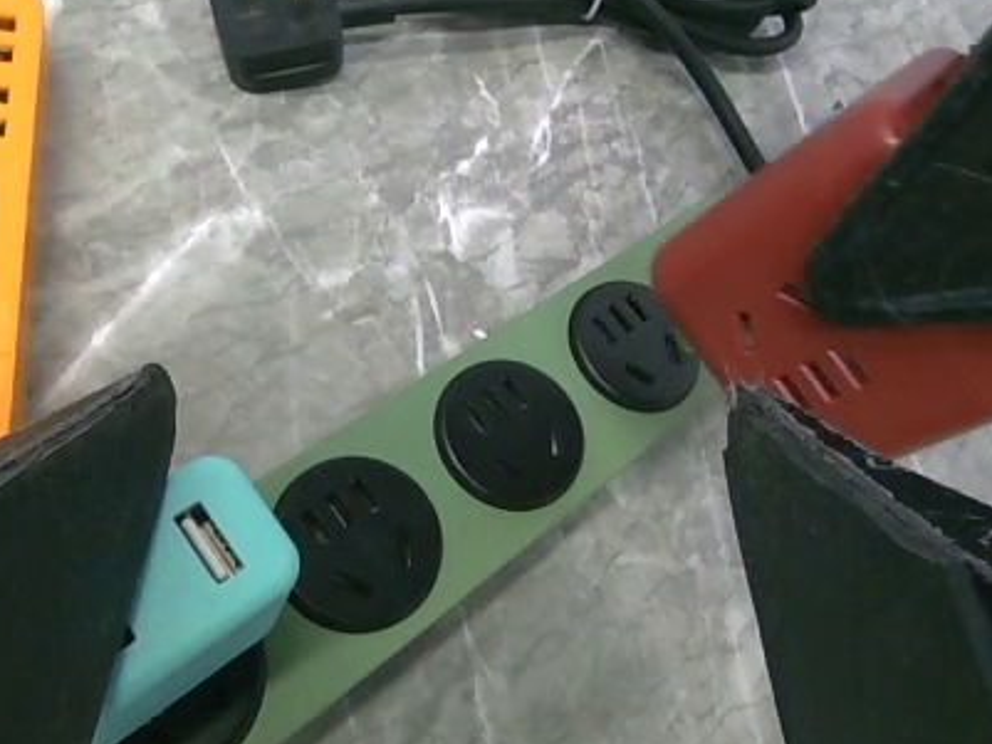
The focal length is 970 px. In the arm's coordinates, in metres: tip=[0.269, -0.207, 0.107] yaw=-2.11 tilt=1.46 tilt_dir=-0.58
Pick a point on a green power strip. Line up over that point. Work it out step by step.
Green power strip: at (315, 663)
Spot straight below the gripper: (349, 532)
Gap right in the image ≈ -0.004 m
Gap up in the image ≈ -0.026 m
Image right, in the arm's axes = (cos(yaw), sin(yaw)) = (cos(-2.11), sin(-2.11)) = (-0.513, -0.858)
Image up, in the arm's axes = (-sin(yaw), cos(yaw)) = (0.858, -0.513)
Move = gap right × image right + gap up × image up = -0.004 × (-0.513, -0.858) + (-0.026) × (0.858, -0.513) = (-0.020, 0.017) m
Target = tip + move = (0.269, -0.207) + (-0.020, 0.017) = (0.249, -0.190) m
Distance to move = √((-0.020)² + 0.017²) = 0.026 m
Already lined up (within 0.02 m)? 0.026 ≥ 0.02, so no
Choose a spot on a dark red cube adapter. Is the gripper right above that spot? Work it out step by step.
Dark red cube adapter: at (901, 391)
Spot straight below the gripper: (349, 532)
Gap right in the image ≈ 0.077 m
Gap up in the image ≈ 0.010 m
Image right, in the arm's axes = (cos(yaw), sin(yaw)) = (cos(-2.11), sin(-2.11)) = (-0.513, -0.858)
Image up, in the arm's axes = (-sin(yaw), cos(yaw)) = (0.858, -0.513)
Move = gap right × image right + gap up × image up = 0.077 × (-0.513, -0.858) + 0.010 × (0.858, -0.513) = (-0.031, -0.071) m
Target = tip + move = (0.269, -0.207) + (-0.031, -0.071) = (0.238, -0.278) m
Distance to move = √((-0.031)² + (-0.071)²) = 0.077 m
Lined up (within 0.02 m)? 0.077 ≥ 0.02, so no
